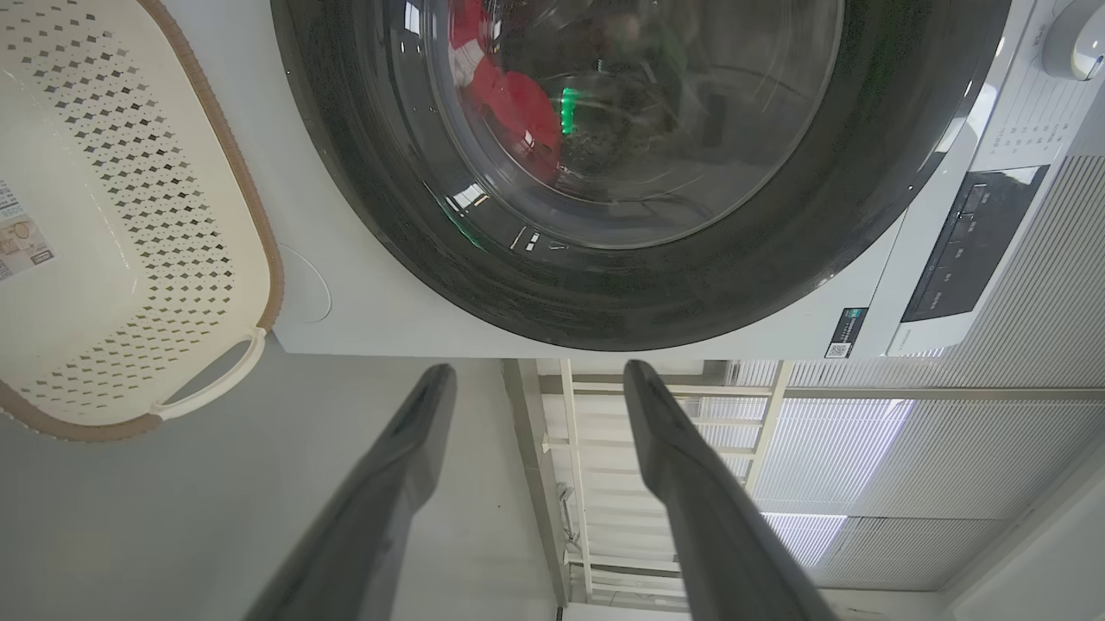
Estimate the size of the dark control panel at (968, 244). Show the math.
Real span ≈ 13.8 cm
Edges: (929, 319), (1008, 169)
Apparent span = sqrt((1008 - 929)^2 + (319 - 169)^2) = 170 px
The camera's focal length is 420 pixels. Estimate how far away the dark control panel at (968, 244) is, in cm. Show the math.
Distance from the camera = focal length * real span / apparent span = 420 * 13.8 / 170 = 34.1 cm
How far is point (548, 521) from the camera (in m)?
1.941
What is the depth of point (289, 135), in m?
0.389
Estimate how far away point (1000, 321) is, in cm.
136.1
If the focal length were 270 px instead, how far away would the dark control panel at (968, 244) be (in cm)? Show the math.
Distance from the camera = focal length * real span / apparent span = 270 * 13.8 / 170 = 21.9 cm
